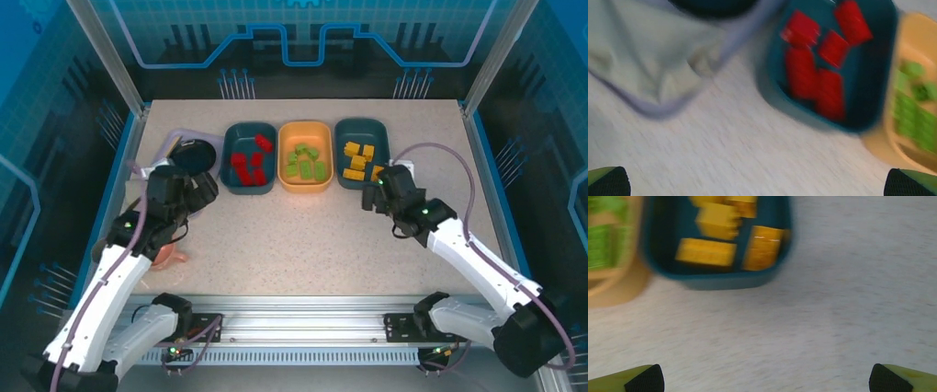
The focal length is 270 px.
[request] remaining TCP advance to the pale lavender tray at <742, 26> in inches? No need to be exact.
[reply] About 12 inches
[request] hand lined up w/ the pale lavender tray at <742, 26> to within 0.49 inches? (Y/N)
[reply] N
